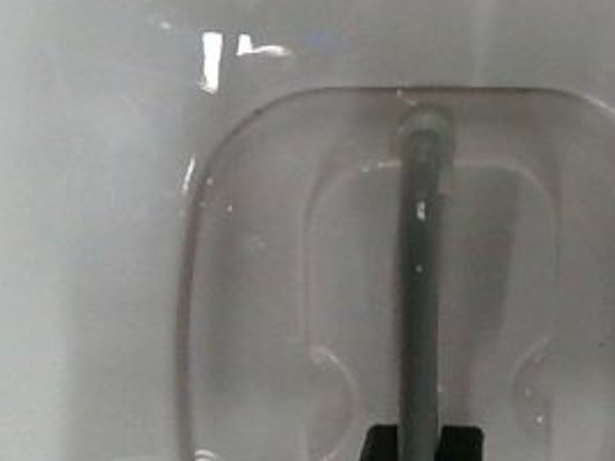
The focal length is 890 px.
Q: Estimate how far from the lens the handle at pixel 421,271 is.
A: 7 inches
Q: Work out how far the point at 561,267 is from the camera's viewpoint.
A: 8 inches
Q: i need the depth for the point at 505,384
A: 8 inches
